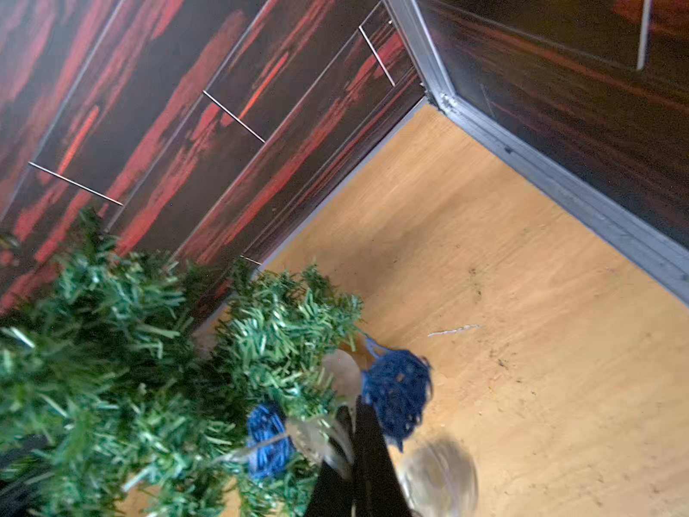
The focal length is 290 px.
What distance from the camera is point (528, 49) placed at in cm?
27.6

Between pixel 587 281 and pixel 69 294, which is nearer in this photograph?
pixel 69 294

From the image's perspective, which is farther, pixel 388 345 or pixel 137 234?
pixel 137 234

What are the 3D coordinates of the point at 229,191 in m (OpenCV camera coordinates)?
(-0.213, -0.117, 0.542)

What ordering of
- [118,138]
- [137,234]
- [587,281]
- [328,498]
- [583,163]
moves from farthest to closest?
[137,234]
[118,138]
[583,163]
[587,281]
[328,498]

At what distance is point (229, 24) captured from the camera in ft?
1.267

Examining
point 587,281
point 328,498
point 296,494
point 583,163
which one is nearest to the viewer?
point 328,498

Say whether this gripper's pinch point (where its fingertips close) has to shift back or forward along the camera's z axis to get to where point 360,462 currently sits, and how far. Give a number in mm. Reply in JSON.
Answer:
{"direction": "back", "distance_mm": 24}

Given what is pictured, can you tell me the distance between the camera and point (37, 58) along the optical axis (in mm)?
348

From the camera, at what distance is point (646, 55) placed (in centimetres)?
18.2

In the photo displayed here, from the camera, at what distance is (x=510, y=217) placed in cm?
35.0

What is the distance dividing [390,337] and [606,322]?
0.225 metres

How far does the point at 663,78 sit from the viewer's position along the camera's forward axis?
0.182 meters

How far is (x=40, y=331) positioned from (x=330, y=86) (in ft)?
1.518

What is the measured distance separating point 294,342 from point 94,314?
0.126 m

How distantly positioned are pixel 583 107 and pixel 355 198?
0.341 metres

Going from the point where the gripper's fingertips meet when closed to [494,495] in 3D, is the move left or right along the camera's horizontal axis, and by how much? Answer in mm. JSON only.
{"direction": "right", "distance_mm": 137}

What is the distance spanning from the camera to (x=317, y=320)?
222 millimetres

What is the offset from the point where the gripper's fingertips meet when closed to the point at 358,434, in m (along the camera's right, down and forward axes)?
(0.002, -0.005, -0.016)

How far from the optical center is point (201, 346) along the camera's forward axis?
9.43 inches

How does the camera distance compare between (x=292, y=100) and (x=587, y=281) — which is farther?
(x=292, y=100)

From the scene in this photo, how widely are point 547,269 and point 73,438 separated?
40.1cm

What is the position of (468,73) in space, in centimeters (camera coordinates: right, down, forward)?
(18.5, -25.7, 42.4)

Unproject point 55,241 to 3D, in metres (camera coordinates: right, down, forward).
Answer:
(-0.487, -0.028, 0.496)

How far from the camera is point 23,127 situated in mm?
384

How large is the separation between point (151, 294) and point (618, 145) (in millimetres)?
393

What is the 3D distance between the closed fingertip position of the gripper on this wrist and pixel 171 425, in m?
0.160
